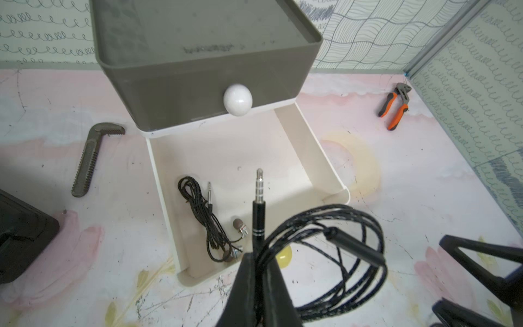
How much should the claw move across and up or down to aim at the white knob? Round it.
2 centimeters to the left / 6 centimeters up.

